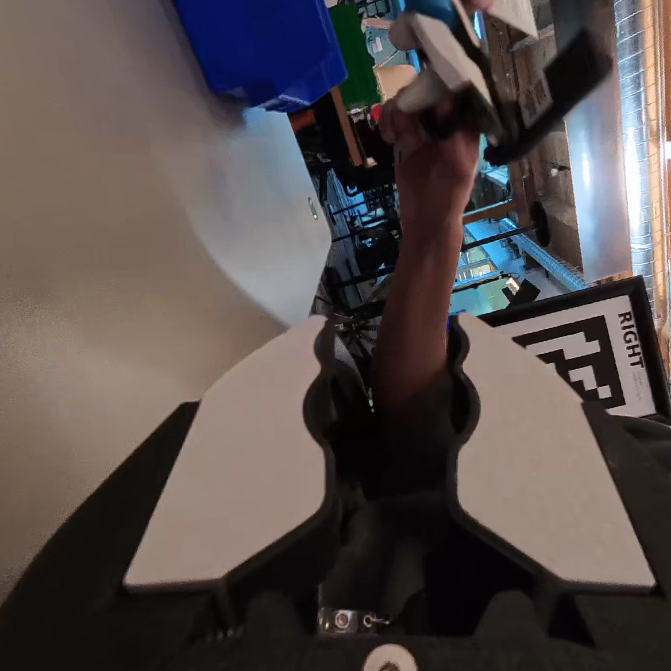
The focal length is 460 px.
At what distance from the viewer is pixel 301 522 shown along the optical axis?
0.069 meters

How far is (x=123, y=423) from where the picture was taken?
0.181 meters

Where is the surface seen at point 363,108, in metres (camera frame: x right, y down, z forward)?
(0.126, -0.865, 1.812)

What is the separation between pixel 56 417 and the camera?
15.5 centimetres

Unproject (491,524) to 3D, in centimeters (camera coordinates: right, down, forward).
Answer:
(2.4, 2.8, 6.5)

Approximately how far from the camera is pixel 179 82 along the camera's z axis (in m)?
0.336

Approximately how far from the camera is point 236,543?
68 mm

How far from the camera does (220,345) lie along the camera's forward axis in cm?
27.3

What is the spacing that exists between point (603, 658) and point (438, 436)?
0.432 meters

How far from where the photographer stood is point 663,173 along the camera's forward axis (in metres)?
3.410

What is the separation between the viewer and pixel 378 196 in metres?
4.769

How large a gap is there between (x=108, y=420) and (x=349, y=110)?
181.8cm

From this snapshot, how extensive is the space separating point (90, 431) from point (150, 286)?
0.082 meters

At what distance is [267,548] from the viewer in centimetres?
6.6

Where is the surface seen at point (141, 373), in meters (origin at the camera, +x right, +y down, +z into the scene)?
(-0.076, 0.016, 0.200)
